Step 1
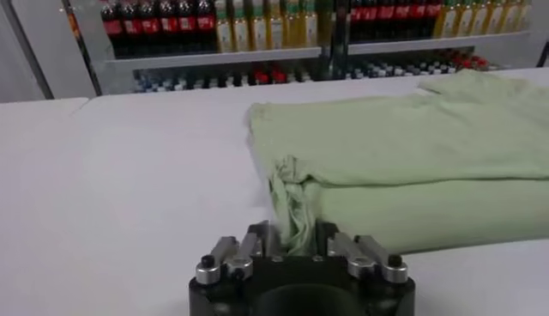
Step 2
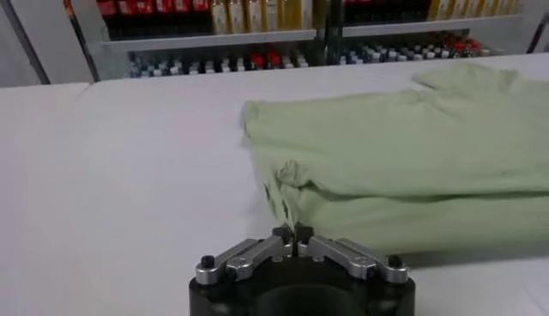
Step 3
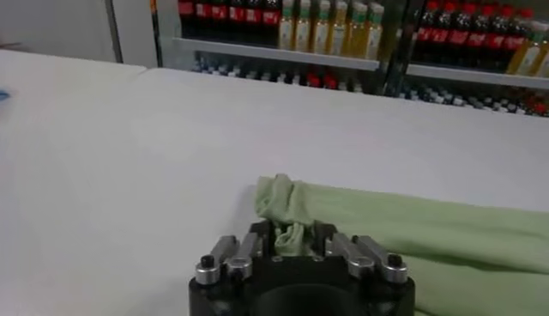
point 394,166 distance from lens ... 14.4 inches.
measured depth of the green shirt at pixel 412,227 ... 10.2 inches.
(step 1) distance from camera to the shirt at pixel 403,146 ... 14.4 inches.
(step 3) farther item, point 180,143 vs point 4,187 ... Point 180,143.
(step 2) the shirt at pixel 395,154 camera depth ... 14.1 inches.
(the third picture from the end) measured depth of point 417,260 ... 9.3 inches.
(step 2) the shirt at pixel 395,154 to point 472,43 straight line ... 56.3 inches.
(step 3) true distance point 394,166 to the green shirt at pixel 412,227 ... 4.8 inches.
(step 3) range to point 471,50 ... 45.2 inches.
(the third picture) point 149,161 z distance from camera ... 12.8 inches.
